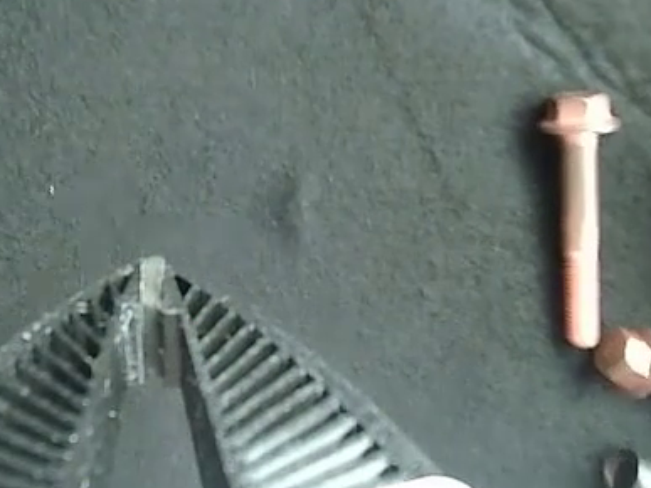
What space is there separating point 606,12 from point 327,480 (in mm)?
175

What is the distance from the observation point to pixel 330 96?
0.207 meters

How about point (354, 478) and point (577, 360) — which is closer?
point (354, 478)

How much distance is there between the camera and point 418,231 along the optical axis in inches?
8.59

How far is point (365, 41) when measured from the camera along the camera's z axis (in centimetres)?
20.6

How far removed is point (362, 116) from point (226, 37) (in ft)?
0.140

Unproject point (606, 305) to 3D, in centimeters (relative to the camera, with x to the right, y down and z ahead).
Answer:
(7.9, 1.7, 23.5)

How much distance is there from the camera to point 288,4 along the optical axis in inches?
7.87

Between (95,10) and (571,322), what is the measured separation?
0.157m

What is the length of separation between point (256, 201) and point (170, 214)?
2.4 cm

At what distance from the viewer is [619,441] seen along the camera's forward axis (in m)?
0.242

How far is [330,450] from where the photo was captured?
9.3 centimetres

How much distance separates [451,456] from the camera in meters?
0.230

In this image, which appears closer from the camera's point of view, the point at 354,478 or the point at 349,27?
the point at 354,478

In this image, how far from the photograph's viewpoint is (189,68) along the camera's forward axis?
19.8 centimetres

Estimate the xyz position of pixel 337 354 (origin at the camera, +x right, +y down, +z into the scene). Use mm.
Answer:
(3, 30, 219)

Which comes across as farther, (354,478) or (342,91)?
(342,91)

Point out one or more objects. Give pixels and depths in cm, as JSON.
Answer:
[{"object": "bolt", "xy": [579, 216], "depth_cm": 22.2}]
